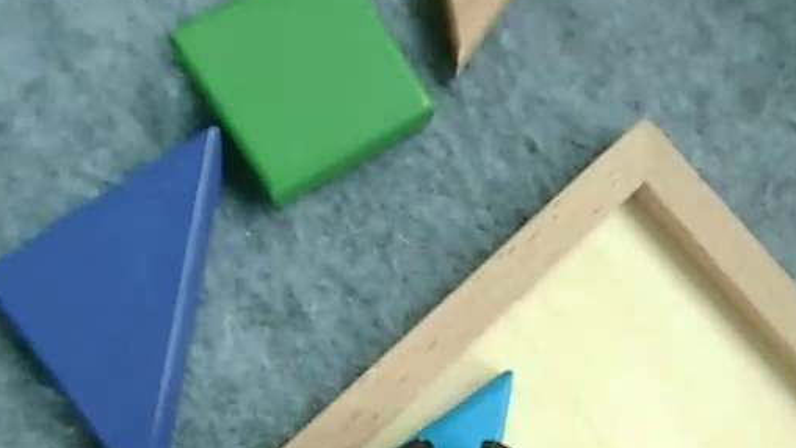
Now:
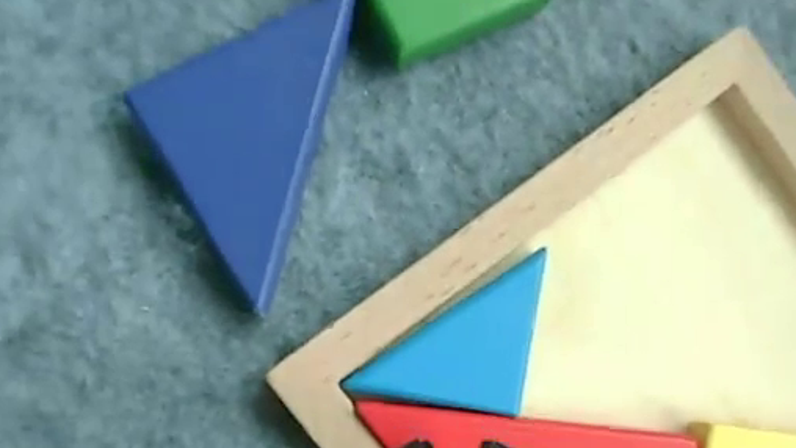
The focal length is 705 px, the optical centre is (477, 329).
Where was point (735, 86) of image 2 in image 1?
[646, 185]
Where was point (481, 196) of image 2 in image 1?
[383, 328]
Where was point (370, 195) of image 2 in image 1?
[263, 343]
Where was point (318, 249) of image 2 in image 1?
[211, 406]
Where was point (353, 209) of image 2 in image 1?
[244, 356]
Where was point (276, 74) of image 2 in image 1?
[139, 236]
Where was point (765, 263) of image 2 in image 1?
[700, 363]
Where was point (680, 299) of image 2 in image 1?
[611, 413]
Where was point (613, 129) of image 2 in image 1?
[514, 246]
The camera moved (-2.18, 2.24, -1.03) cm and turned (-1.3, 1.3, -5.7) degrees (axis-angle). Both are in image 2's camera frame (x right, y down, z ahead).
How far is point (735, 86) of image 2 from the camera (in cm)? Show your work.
Match in image 1: (646, 185)
Lens distortion: small
Without the rotation = (646, 185) rotated by (1.3, -1.3, 5.7) degrees = (644, 186)
Parallax in y = 186 - 86 = 100 px
Pixels from centre = 186 - 329 = -143 px
Depth = (focal length · move down - pixels from centre · move ahead) / parallax = (705 · 2.24 - (-143) · (-1.03)) / 100 = (1579.2 - 147.29) / 100 = 1431.91 / 100 = 14.3 cm
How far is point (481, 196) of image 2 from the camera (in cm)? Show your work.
Match in image 1: (383, 328)
Lens distortion: small
Without the rotation = (383, 328) rotated by (1.3, -1.3, 5.7) degrees = (368, 302)
Parallax in x = 368 - 481 = -113 px
Pixels from centre = 368 - 477 = -109 px
Depth = (focal length · move right - pixels from centre · move ahead) / parallax = (705 · (-2.18) - (-109) · (-1.03)) / (-113) = (-1536.9 - 112.27) / (-113) = -1649.17 / (-113) = 14.6 cm
